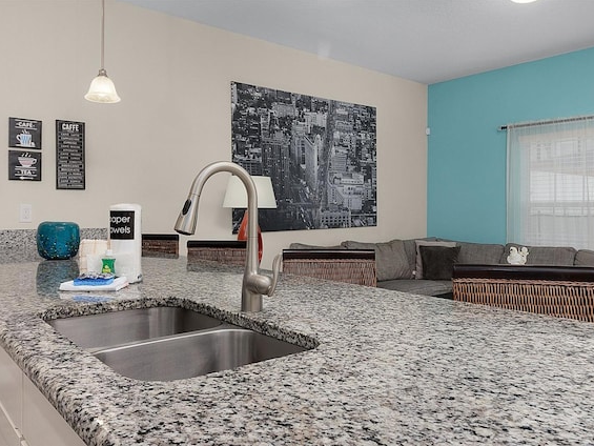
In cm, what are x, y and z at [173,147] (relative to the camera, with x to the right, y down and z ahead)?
(-96, -59, 379)

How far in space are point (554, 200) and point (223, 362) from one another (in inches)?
177

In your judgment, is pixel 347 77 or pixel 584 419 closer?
pixel 584 419

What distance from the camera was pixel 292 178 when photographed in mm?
4512

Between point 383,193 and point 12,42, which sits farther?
point 383,193

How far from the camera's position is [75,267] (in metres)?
1.96

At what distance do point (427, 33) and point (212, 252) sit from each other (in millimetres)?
2819

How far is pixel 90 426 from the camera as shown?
562 millimetres

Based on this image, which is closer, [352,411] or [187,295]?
[352,411]

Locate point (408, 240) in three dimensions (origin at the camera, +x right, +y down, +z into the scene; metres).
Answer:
(1.24, 0.19, 5.40)

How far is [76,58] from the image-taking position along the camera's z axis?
3.32 metres

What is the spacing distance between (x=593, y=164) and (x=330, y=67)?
2618mm

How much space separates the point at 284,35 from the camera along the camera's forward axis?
164 inches

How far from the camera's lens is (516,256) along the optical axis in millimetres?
4208

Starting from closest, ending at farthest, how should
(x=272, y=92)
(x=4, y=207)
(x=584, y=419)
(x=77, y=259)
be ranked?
(x=584, y=419) < (x=77, y=259) < (x=4, y=207) < (x=272, y=92)

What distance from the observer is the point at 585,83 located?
4461mm

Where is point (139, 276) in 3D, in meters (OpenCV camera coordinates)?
(-0.52, 0.18, 1.61)

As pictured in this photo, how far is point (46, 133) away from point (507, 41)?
380 centimetres

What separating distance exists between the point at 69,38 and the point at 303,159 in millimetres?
2165

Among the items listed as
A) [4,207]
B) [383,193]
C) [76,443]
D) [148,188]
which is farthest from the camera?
[383,193]

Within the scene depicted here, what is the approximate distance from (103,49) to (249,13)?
1102 millimetres

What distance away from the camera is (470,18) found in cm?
375

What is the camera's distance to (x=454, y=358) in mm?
809
